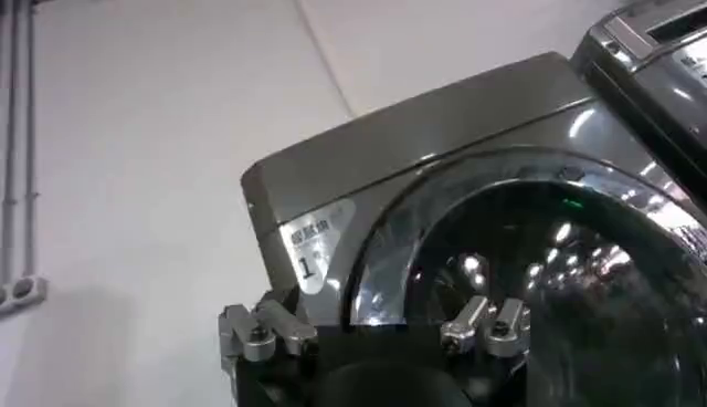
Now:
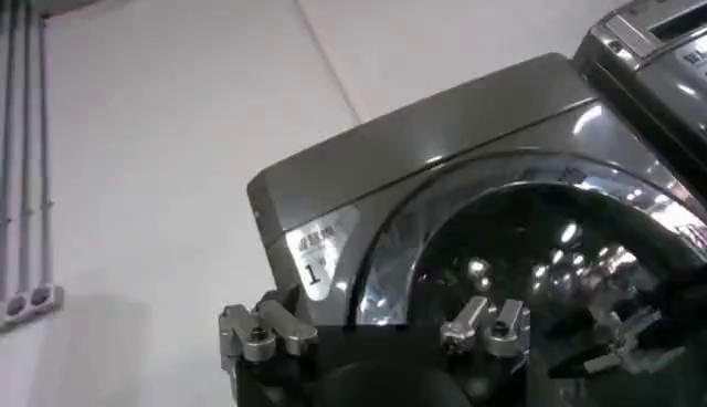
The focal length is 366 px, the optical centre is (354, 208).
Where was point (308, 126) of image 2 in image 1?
[303, 123]
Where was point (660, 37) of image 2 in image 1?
[657, 39]
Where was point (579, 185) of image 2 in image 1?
[576, 183]
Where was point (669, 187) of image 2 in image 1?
[666, 188]
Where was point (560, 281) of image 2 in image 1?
[554, 280]
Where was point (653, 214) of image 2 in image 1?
[649, 214]
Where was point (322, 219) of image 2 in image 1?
[316, 212]
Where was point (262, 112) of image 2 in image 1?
[256, 107]
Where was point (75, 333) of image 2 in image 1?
[59, 327]
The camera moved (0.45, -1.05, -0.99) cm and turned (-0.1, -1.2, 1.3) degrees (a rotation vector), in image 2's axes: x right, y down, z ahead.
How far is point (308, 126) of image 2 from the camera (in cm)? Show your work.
Same point in image 1: (303, 123)
Lens distortion: small
Without the rotation = (303, 123) rotated by (0.1, 1.2, -1.3) degrees = (309, 124)
Parallax in y = 124 − 126 = -2 px, too small to triangulate
Depth by eye ≈ 161.1 cm
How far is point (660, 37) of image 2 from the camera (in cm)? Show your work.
Same point in image 1: (657, 39)
Lens distortion: small
Without the rotation = (657, 39) rotated by (0.1, 1.2, -1.3) degrees = (666, 28)
Parallax in y = 28 − 37 = -9 px, too small to triangulate
Depth by eye ≈ 70.1 cm
